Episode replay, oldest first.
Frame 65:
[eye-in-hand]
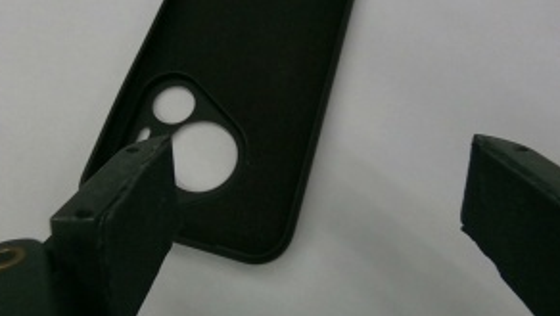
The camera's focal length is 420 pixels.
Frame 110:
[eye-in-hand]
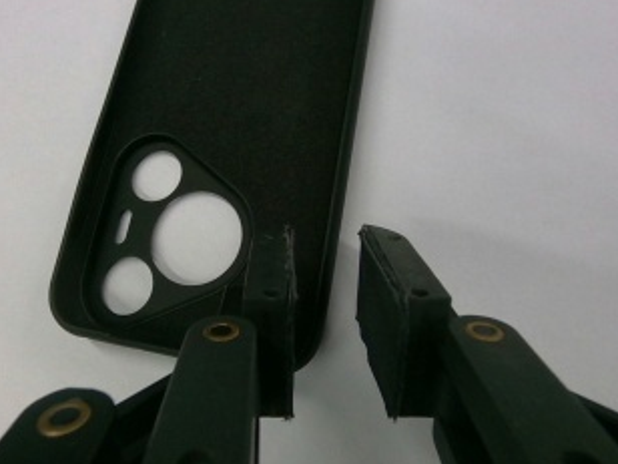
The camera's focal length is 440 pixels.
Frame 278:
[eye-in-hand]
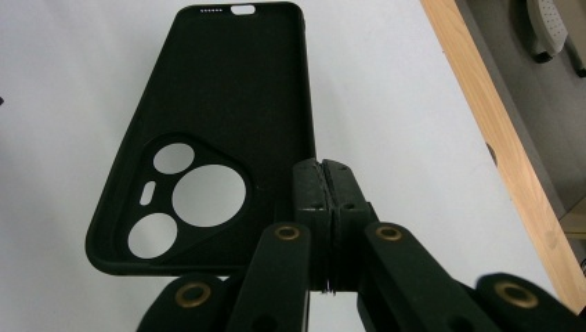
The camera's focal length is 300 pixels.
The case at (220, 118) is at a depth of 0.124 meters.
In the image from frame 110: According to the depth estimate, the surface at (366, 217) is 0.128 meters from the camera.
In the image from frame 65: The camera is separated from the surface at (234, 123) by 0.167 meters.
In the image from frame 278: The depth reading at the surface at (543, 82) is 1.503 meters.
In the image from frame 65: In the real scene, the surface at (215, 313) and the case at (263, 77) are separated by 0.093 meters, point to point.
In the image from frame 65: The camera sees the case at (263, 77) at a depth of 0.174 meters.
